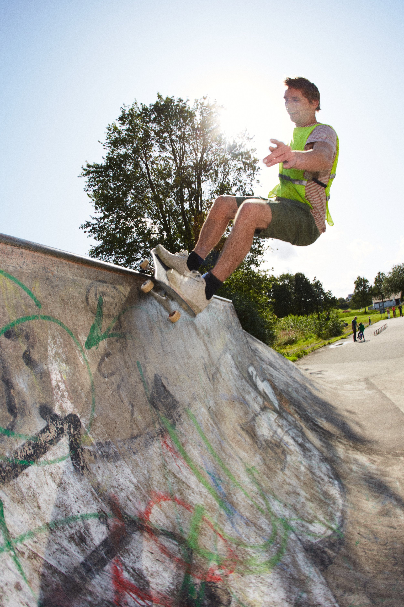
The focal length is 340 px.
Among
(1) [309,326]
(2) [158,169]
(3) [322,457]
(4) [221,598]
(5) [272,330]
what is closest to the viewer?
(4) [221,598]

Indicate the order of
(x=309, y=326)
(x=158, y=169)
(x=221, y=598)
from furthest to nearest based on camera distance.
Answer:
(x=309, y=326), (x=158, y=169), (x=221, y=598)

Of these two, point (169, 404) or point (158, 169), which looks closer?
point (169, 404)

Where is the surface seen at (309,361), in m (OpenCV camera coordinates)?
(3.77, 2.03, 12.06)

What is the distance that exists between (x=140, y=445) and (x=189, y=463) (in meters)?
0.32

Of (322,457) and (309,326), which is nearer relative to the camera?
(322,457)

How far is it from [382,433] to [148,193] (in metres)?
18.2

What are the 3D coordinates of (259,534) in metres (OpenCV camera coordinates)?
(0.28, 1.11, 1.66)

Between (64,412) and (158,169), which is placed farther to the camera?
(158,169)

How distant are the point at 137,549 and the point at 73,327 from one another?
3.25 feet

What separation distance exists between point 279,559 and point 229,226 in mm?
18584

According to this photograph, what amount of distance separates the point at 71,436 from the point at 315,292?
76.4m

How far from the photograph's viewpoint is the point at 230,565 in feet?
4.72

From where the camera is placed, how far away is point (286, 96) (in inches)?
112

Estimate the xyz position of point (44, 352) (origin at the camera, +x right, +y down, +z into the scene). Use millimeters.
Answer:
(-681, 212, 1490)

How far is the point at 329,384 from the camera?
243 inches

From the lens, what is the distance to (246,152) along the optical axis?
20328 mm

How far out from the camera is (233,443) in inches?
89.1

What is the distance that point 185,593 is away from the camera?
49.1 inches

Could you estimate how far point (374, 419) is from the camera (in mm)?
3949

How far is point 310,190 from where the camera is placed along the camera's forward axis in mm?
2705

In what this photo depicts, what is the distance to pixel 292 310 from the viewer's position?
7506 cm

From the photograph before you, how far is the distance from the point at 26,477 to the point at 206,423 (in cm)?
126
